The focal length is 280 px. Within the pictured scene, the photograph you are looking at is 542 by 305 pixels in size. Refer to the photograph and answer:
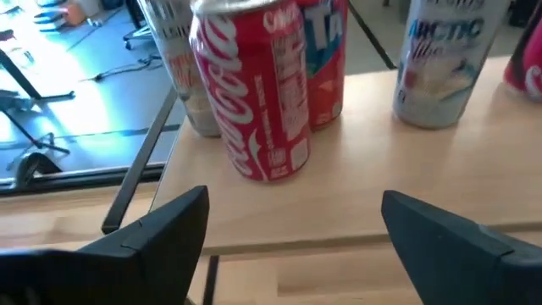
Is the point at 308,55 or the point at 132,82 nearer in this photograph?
the point at 308,55

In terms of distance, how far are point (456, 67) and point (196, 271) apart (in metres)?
0.323

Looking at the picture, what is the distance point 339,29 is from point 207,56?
0.329 feet

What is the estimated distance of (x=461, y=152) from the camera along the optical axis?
0.682 ft

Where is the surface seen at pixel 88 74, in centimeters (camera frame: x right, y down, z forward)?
(-203.3, -86.3, 296.3)

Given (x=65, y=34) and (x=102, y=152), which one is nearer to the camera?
(x=102, y=152)

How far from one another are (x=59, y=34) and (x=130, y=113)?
117.46 inches

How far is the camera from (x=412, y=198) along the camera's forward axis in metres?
0.096

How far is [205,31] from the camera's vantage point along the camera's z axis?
13.8 centimetres

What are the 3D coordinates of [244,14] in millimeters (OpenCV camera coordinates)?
(-15, -67, 132)

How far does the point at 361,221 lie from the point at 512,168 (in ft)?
0.386

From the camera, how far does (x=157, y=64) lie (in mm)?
2940

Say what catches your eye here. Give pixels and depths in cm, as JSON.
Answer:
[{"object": "pale can", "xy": [182, 68], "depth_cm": 21.0}, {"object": "white arctic can", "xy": [441, 59], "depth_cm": 18.9}, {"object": "coca-cola can", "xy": [257, 94], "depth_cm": 15.3}]

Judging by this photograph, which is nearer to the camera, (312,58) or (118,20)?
(312,58)

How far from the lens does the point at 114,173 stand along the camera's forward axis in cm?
45.3

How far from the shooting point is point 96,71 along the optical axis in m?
2.994

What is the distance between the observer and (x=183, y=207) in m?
0.084

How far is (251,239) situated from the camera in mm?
179
